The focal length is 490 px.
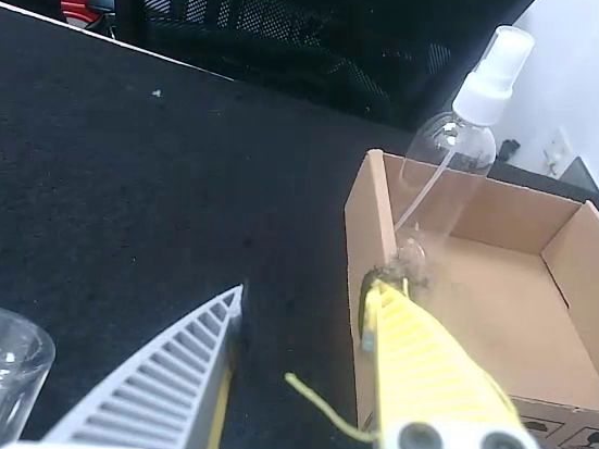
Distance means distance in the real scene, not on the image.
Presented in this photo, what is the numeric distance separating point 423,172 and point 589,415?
0.133 m

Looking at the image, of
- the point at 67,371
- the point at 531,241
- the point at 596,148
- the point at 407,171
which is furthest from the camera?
the point at 596,148

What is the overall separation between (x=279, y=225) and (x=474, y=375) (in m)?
0.228

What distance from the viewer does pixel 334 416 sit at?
232mm

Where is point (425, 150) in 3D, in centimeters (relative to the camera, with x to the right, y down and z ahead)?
(6.7, -3.9, 26.0)

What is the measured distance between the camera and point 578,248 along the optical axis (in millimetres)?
319

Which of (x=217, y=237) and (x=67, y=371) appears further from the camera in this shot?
(x=217, y=237)

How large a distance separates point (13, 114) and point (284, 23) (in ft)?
1.156

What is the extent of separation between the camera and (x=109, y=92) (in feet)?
1.208

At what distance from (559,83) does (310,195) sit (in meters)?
1.447

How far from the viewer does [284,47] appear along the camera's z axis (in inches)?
23.74

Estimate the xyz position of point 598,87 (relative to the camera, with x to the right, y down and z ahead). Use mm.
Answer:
(796, -365, 1306)

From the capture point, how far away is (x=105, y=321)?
0.774 ft

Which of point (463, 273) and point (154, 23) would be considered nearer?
point (463, 273)

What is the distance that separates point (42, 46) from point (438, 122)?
0.318 metres

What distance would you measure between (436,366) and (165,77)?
1.205 ft

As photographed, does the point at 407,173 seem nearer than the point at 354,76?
Yes

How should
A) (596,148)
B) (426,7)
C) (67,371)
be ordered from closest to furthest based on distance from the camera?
1. (67,371)
2. (426,7)
3. (596,148)

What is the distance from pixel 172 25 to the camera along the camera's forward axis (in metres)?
0.620

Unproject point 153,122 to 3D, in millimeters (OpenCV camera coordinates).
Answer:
(-106, -74, 358)

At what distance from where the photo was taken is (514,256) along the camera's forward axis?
352mm

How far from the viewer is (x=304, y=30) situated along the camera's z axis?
583 mm

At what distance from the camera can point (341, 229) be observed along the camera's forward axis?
1.070 ft
